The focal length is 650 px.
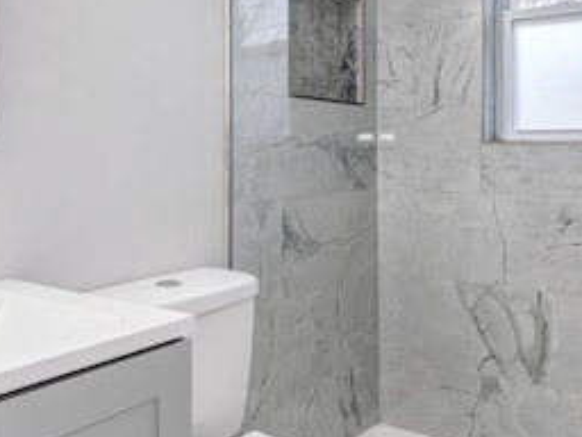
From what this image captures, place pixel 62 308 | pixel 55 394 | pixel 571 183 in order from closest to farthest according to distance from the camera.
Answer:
pixel 55 394, pixel 62 308, pixel 571 183

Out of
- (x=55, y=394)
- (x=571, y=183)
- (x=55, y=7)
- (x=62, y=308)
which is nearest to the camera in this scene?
(x=55, y=394)

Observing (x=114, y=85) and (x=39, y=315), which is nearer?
(x=39, y=315)

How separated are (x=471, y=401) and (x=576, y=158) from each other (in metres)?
0.88

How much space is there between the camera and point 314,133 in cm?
202

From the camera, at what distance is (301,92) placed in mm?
2043

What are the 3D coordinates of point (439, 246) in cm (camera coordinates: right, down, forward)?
(52, 9, 225)

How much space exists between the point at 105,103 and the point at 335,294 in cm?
105

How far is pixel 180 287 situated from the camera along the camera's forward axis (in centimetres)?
142

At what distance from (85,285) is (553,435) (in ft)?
5.01

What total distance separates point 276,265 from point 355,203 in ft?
1.57

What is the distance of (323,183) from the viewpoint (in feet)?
6.82

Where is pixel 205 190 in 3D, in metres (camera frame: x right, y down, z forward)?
(-0.22, -0.08, 1.68)

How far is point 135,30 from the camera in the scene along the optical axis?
1.46 metres

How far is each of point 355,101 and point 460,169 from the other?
16.9 inches

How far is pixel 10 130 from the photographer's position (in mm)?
1239

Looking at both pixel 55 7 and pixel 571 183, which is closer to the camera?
pixel 55 7

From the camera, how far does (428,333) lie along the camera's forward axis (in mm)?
2301

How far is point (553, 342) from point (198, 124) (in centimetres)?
129

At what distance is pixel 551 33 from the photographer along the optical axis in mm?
2073

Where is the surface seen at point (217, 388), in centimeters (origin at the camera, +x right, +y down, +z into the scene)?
(-15, 35, 142)

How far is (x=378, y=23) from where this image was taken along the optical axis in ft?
7.54

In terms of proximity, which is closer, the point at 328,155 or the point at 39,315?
the point at 39,315
